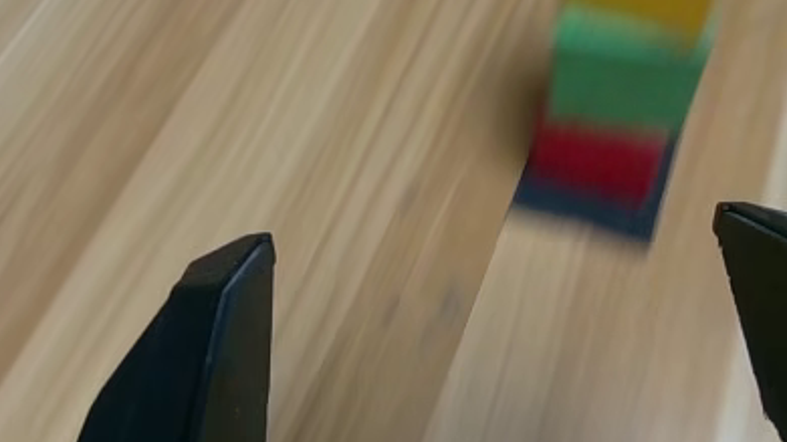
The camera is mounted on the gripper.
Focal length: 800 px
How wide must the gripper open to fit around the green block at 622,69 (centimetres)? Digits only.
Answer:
4
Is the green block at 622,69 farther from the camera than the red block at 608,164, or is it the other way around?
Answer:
red block
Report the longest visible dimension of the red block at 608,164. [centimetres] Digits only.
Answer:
4
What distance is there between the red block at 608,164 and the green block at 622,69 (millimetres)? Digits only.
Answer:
45
